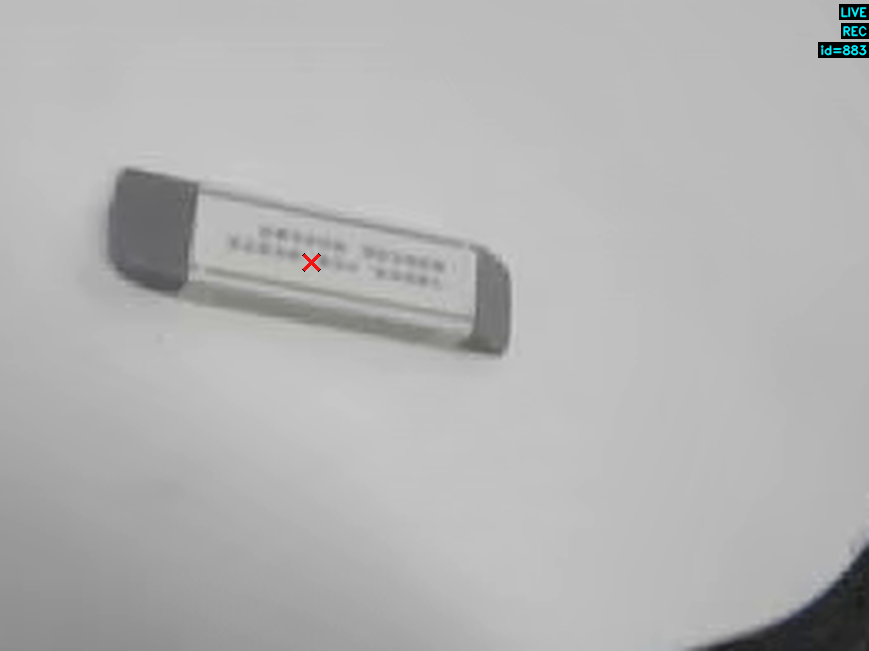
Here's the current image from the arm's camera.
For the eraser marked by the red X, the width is 0.017 m.
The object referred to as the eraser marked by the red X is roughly 0.064 m long.
